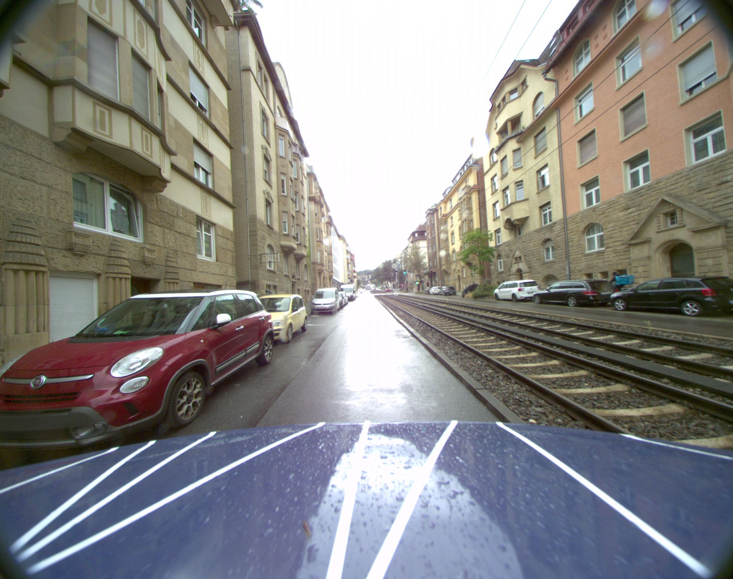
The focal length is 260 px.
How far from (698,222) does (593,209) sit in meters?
6.25

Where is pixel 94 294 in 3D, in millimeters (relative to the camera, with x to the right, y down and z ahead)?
(-6973, 44, 6566)

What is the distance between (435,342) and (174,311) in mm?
6384

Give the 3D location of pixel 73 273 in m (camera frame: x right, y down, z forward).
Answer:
(-6.87, -0.44, 6.00)

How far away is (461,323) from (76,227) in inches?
495

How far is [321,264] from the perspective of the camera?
37158 millimetres

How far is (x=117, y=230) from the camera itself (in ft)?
25.4

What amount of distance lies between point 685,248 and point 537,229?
11328mm

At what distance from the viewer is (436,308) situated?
65.5 feet

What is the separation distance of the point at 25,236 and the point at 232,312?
15.5ft

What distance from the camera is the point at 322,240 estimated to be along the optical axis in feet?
123

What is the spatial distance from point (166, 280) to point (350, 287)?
29.9 metres

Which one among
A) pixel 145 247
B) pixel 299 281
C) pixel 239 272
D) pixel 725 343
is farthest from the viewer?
pixel 299 281

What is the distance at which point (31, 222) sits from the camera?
530cm

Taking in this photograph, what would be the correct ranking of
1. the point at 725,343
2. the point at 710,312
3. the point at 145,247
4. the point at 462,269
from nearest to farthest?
1. the point at 725,343
2. the point at 145,247
3. the point at 710,312
4. the point at 462,269

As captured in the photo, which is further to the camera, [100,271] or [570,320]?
[570,320]

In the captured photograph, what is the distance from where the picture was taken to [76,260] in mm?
6043

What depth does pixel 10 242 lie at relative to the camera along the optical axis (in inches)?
193

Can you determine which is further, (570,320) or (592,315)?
(592,315)

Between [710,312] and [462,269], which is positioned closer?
[710,312]

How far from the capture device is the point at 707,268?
12.0m

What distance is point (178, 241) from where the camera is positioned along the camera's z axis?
9.42m

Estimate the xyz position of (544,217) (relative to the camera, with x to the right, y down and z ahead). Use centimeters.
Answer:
(1606, -679, 2343)
